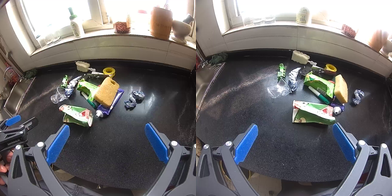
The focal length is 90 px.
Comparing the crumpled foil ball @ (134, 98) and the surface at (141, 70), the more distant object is the surface at (141, 70).
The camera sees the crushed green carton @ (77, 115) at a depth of 308 mm.
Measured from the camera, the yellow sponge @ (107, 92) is 313 mm away.
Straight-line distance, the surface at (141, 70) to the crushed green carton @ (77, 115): 354 mm.
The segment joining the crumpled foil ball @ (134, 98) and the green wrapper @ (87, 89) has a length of 182 mm.
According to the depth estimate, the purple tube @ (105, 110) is 324 mm from the camera.
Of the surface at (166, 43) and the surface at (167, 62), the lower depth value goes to the surface at (166, 43).
